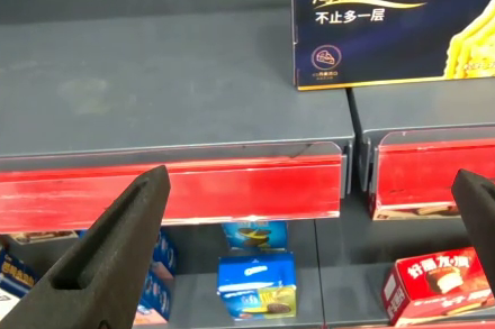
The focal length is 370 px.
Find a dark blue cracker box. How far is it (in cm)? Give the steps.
Location: (258, 276)
Edges: (217, 290), (294, 284)
Span in the image = √((294 - 217)² + (290 - 284)²) = 77 px
Physical span ≈ 9.5 cm
Distance from the camera = focal length × physical span / span in the image = 370 × 9.5 / 77 = 45.6 cm
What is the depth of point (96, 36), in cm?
26.9
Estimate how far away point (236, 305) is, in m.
0.483
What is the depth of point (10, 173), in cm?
20.6
